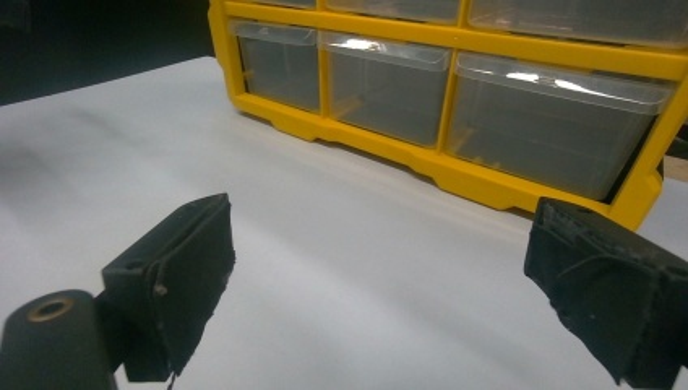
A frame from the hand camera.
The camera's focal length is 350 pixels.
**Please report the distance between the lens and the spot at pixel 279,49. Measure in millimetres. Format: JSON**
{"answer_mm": 338}

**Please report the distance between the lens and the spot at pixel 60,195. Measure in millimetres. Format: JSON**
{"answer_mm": 286}

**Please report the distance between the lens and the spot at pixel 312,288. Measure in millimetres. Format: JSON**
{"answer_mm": 209}

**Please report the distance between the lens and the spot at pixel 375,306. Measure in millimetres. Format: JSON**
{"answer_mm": 198}

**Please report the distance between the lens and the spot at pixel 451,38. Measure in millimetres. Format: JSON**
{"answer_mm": 233}

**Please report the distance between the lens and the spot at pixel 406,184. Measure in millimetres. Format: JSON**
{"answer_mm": 294}

